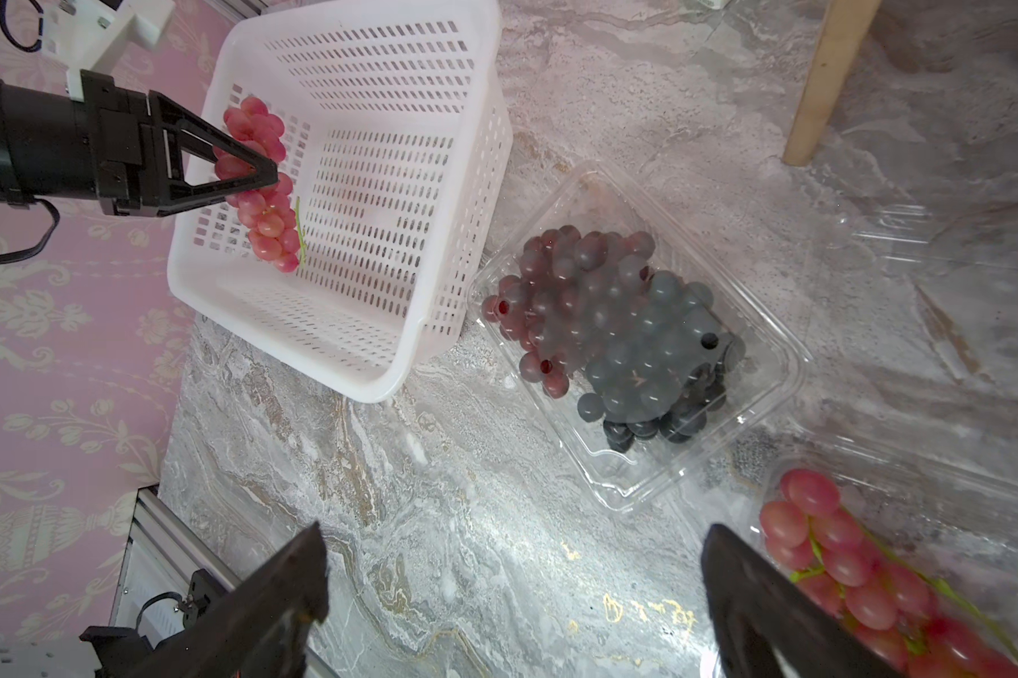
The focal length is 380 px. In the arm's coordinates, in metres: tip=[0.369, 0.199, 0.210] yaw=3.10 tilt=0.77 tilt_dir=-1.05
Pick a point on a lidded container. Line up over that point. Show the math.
Lidded container: pixel (628, 486)
Spot straight below the gripper: (636, 454)
Gap right in the picture ≈ -0.006 m
Gap up in the picture ≈ -0.021 m
Picture right, in the arm's axes = (cos(yaw), sin(yaw)) = (cos(3.10), sin(3.10)) = (-0.999, 0.042)
Picture up, in the arm's axes = (-sin(yaw), cos(yaw)) = (-0.042, -0.999)
Move = gap right × picture right + gap up × picture up = -0.006 × (-0.999, 0.042) + (-0.021) × (-0.042, -0.999) = (0.007, 0.021) m
New position = tip + move = (0.369, 0.199) + (0.007, 0.021) = (0.376, 0.220) m
Length of the move = √(0.007² + 0.021²) = 0.022 m
Lined up before moving (within 0.02 m)? 0.022 ≥ 0.02, so no
